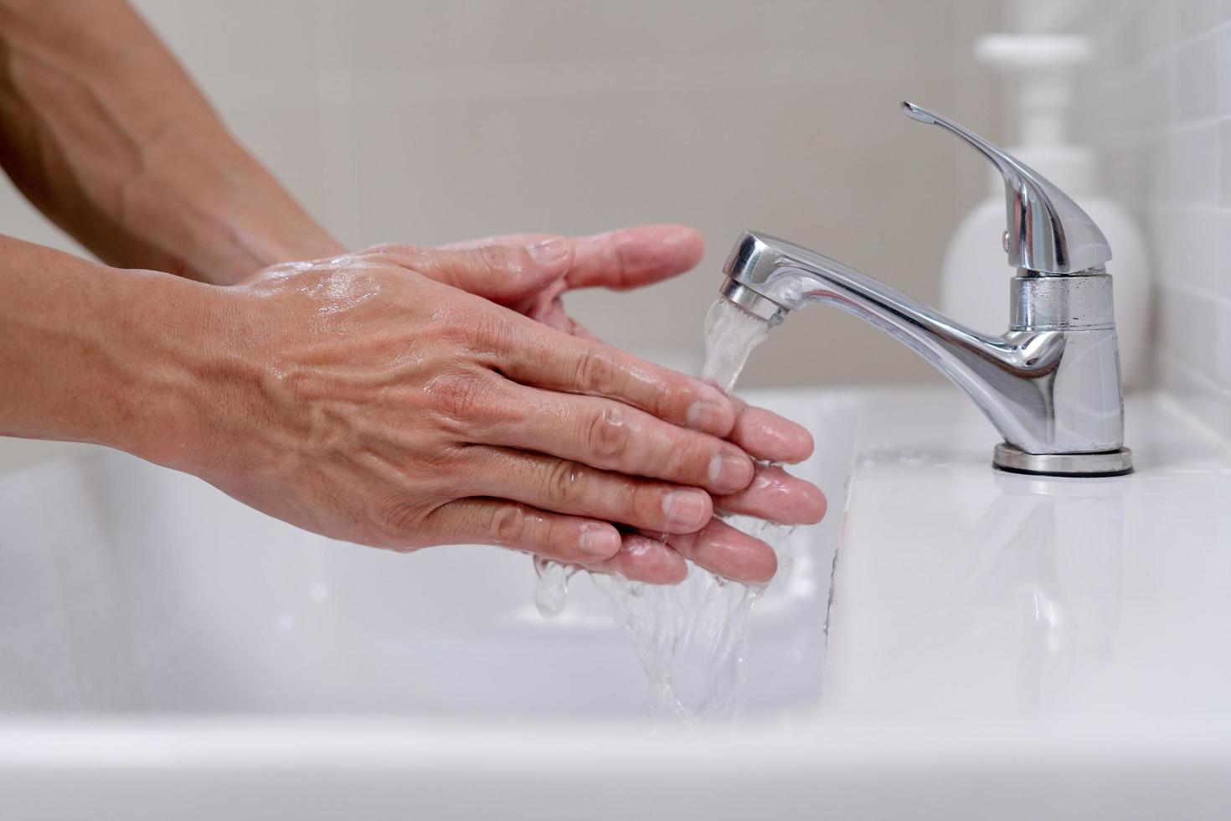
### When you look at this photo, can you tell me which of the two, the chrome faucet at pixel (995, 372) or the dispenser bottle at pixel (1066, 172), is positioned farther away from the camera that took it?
The dispenser bottle is deeper.

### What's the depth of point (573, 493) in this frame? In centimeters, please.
Around 61.3 centimeters.

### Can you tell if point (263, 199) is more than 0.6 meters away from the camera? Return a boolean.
True

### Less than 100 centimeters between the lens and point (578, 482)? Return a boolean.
True

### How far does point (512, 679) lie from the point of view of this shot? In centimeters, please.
Looks like 78.6 centimeters.

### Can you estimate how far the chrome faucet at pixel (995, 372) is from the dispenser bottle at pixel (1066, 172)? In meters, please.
I'd say 0.211 meters.

